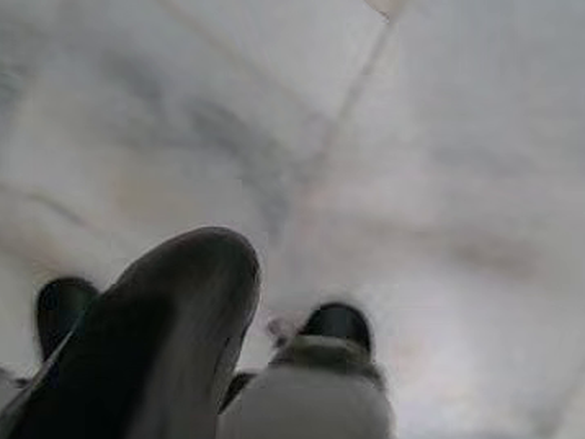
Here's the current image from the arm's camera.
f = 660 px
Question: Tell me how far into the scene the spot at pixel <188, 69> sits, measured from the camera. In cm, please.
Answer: approximately 59.9 centimetres

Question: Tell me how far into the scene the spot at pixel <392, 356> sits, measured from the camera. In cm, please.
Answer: approximately 58.4 centimetres

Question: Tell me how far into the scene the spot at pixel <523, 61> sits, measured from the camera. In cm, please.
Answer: approximately 57.6 centimetres

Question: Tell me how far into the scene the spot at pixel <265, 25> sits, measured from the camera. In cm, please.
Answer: approximately 59.4 centimetres

